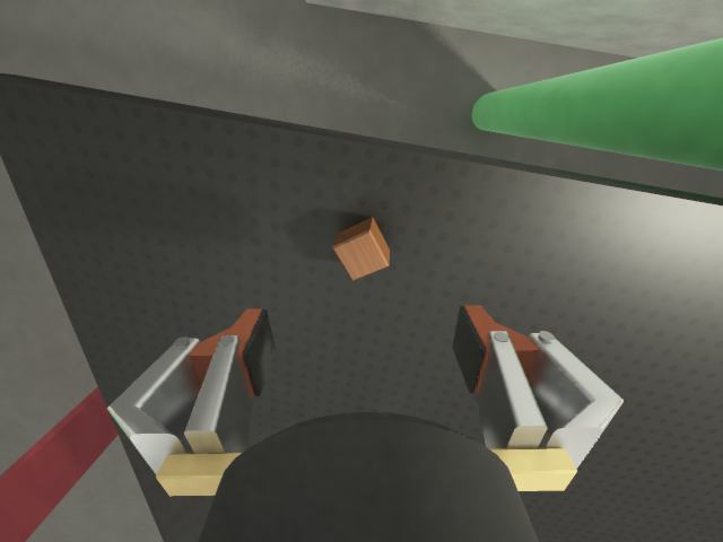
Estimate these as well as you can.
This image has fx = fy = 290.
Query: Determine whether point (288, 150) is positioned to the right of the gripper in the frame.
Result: no
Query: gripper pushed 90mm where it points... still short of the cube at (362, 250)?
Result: no
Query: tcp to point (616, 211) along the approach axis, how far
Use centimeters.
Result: about 7.1cm
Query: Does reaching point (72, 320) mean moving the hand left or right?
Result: left
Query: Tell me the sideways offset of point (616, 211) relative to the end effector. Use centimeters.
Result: right by 14.9cm
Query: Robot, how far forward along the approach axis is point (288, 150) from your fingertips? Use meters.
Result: about 0.093m
